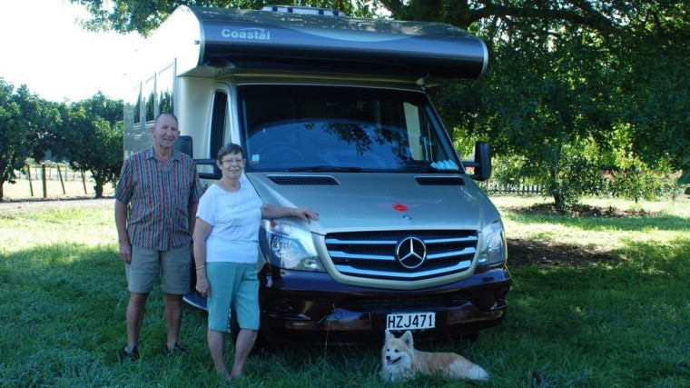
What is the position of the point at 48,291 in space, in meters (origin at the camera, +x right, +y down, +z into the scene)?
(-3.26, 1.07, 7.65)

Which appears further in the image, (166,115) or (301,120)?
(301,120)

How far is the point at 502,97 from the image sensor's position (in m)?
7.38

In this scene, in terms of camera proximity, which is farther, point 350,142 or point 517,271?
point 517,271

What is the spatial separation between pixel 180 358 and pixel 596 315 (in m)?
4.00

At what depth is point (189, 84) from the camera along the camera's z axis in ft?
21.6

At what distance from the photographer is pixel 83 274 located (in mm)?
8586

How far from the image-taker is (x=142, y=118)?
29.6ft

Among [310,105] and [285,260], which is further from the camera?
[310,105]

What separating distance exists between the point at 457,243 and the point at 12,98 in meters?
23.6

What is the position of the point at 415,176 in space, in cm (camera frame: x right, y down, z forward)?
(60, -15, 594)

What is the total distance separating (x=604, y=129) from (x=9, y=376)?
6322 mm

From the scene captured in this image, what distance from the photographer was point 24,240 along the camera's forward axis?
38.2 ft

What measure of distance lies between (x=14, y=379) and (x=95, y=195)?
23.7 meters

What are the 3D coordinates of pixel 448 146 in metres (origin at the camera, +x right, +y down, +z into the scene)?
(0.97, -0.44, 6.46)

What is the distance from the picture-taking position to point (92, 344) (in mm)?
5594

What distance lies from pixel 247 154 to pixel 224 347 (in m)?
1.56

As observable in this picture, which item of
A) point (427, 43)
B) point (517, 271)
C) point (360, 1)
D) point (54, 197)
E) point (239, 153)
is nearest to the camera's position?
point (239, 153)

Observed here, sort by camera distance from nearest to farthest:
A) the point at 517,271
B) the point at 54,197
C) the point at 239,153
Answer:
the point at 239,153, the point at 517,271, the point at 54,197

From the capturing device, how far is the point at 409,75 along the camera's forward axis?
21.4 feet

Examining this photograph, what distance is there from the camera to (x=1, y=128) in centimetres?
2355

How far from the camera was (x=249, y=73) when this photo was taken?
19.8 feet

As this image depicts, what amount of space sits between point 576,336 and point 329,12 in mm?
4067
